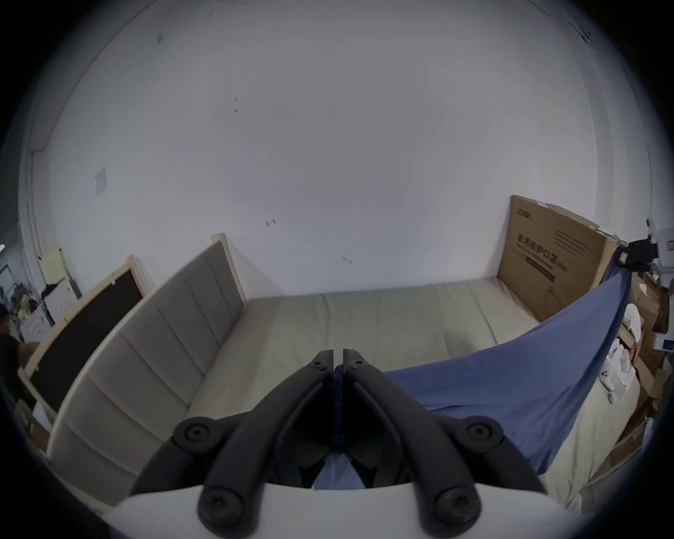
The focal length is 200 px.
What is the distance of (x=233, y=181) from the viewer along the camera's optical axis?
767 millimetres

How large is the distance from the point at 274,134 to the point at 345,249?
1.986 ft

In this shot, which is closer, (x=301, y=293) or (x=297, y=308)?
(x=297, y=308)

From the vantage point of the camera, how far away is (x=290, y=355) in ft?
2.225

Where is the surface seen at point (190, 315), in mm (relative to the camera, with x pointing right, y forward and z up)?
(-528, 581, -163)

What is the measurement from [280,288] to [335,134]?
787mm

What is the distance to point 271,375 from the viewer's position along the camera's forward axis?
59.9 centimetres

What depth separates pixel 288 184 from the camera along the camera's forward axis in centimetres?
78.6

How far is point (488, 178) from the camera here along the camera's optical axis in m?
0.734

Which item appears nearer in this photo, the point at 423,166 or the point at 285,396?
the point at 285,396

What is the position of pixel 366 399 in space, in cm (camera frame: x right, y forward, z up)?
(1.1, 6.8, -5.1)

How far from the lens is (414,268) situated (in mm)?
965

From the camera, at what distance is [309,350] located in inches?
27.31

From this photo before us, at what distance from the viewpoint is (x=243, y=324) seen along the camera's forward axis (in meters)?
0.850

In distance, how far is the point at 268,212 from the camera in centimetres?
84.2

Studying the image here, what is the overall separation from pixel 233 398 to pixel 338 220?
31.75 inches

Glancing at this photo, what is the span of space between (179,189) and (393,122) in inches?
41.88

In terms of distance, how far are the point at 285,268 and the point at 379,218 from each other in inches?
20.12

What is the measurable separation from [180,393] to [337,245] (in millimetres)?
876

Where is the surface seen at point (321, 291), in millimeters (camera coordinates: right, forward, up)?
(-84, 1029, -107)

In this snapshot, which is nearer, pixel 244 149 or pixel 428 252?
pixel 244 149

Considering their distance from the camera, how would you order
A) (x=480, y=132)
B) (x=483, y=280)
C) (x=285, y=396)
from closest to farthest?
(x=285, y=396) < (x=480, y=132) < (x=483, y=280)

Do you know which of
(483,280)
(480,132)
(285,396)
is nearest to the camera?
(285,396)
